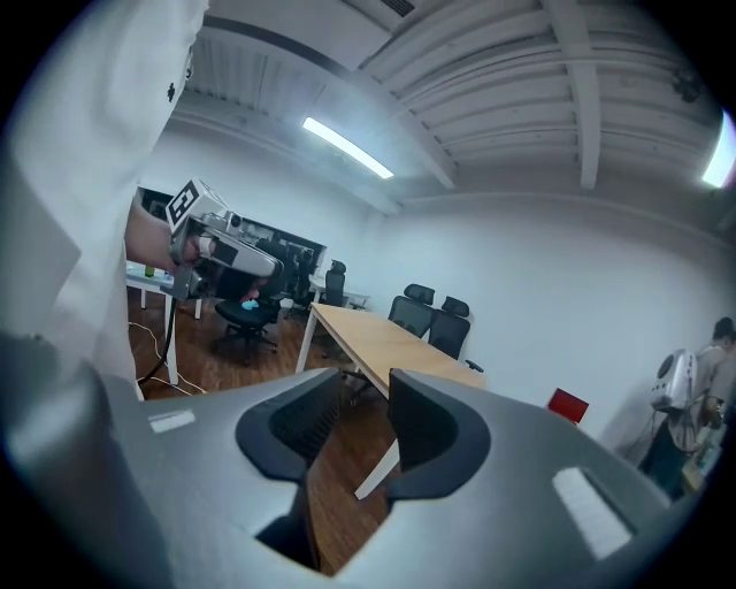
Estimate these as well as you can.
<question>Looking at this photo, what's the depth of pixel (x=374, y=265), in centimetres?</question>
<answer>The image puts pixel (x=374, y=265) at a depth of 277 centimetres.</answer>
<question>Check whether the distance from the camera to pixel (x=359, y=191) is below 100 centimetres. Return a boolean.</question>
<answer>false</answer>
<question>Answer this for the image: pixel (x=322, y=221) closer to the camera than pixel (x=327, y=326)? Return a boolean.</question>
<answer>false</answer>
